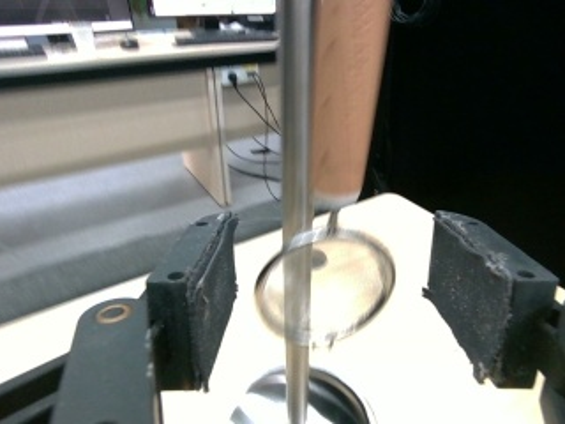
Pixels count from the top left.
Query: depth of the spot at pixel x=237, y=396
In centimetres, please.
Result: approximately 37.8 centimetres
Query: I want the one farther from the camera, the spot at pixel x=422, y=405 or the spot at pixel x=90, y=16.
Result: the spot at pixel x=90, y=16
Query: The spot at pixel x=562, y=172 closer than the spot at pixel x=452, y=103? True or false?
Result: true
